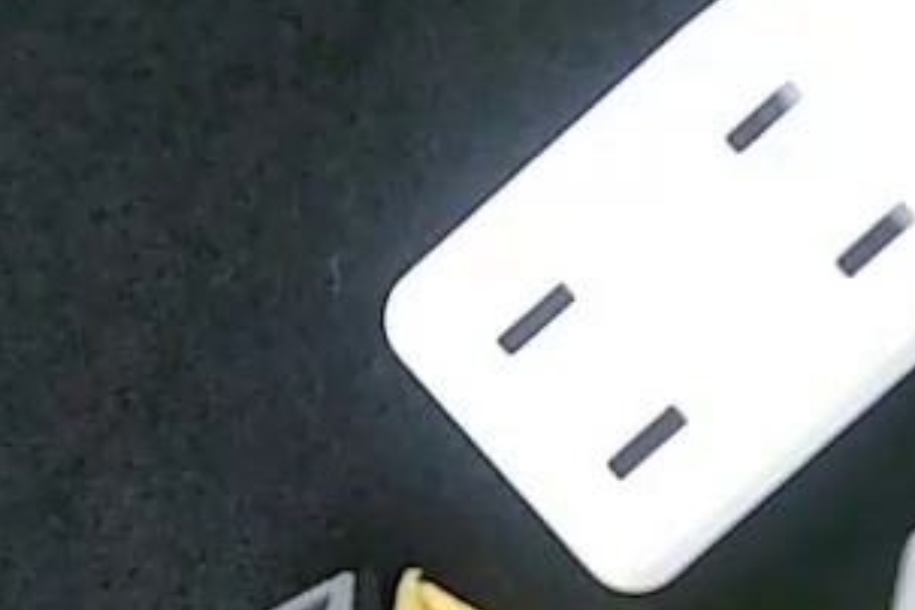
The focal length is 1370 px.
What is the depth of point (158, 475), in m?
0.121
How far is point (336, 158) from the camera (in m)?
0.120
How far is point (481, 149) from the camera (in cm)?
11.9
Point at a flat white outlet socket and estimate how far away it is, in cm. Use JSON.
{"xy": [744, 276], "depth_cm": 9.7}
